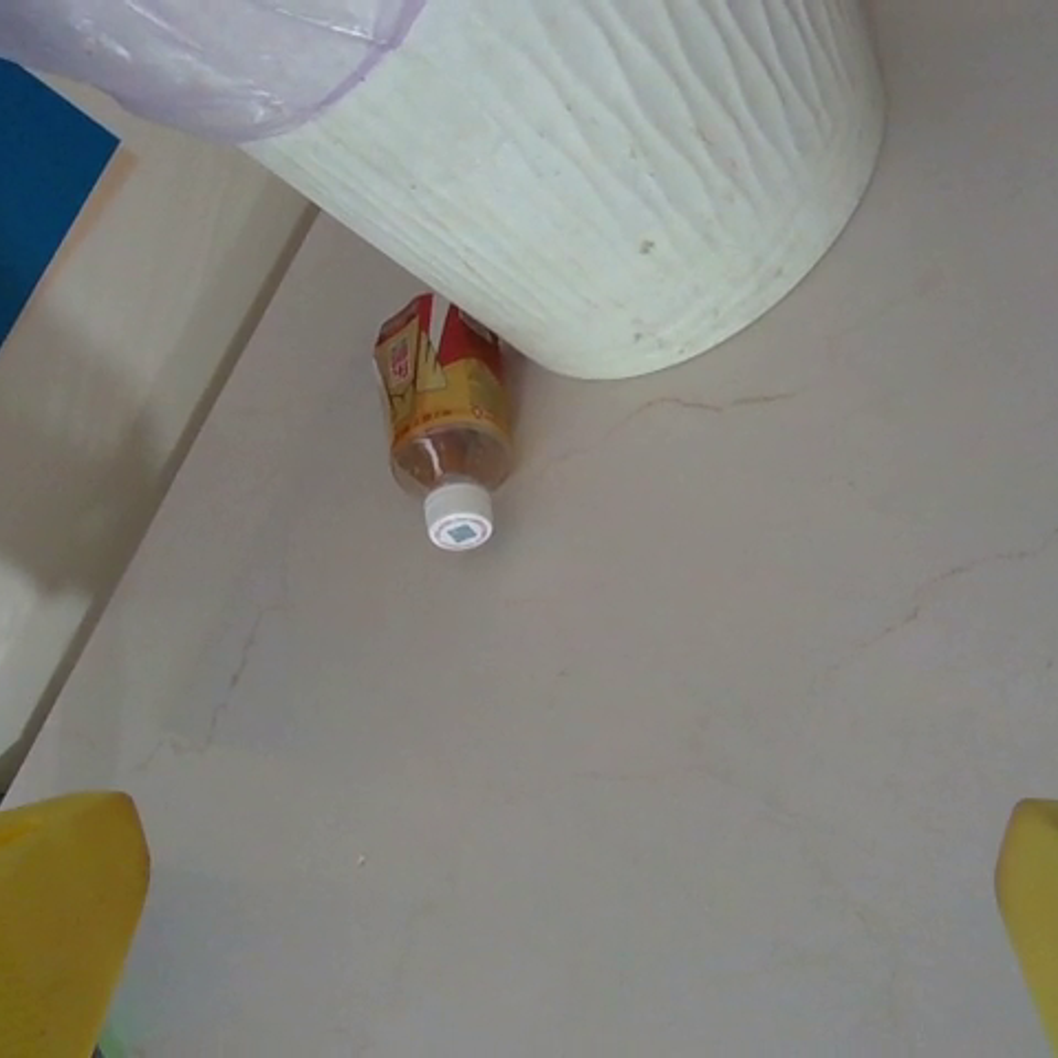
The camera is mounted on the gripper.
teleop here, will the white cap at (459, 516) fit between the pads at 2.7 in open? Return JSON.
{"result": true}
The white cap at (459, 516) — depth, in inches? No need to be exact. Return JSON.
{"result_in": 15}
